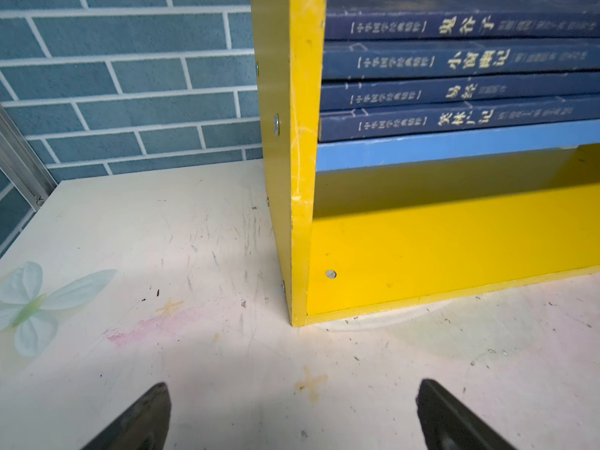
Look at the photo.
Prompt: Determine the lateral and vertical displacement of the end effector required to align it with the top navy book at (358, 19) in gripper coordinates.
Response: Right by 24 millimeters and up by 115 millimeters.

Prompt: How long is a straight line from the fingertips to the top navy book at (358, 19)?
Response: 131 millimeters.

